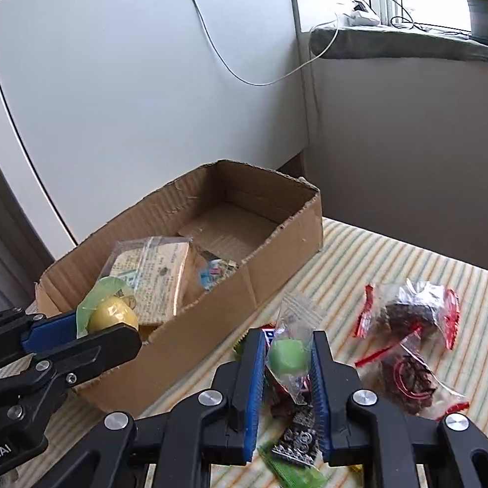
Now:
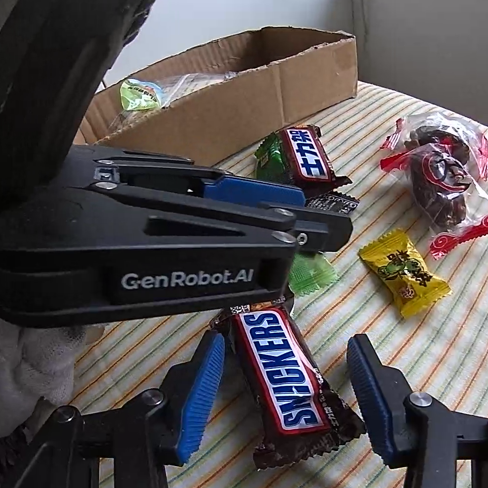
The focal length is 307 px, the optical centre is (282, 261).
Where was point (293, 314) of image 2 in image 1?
out of view
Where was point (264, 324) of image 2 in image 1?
out of view
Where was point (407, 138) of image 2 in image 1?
[378, 317]
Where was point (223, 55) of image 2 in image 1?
[181, 196]
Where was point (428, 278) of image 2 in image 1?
hidden
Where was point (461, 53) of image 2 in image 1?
[417, 130]
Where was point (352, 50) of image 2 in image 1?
[317, 209]
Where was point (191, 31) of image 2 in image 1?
[144, 152]
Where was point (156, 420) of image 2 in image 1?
on the gripper
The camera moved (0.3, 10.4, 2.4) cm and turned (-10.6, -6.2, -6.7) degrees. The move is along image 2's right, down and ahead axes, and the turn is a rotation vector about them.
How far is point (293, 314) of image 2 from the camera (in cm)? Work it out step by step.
Same point in image 1: out of view, so can't triangulate
Depth by eye: about 14.5 cm
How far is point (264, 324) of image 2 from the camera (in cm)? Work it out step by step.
Same point in image 1: out of view, so can't triangulate
Depth by eye: about 12.4 cm
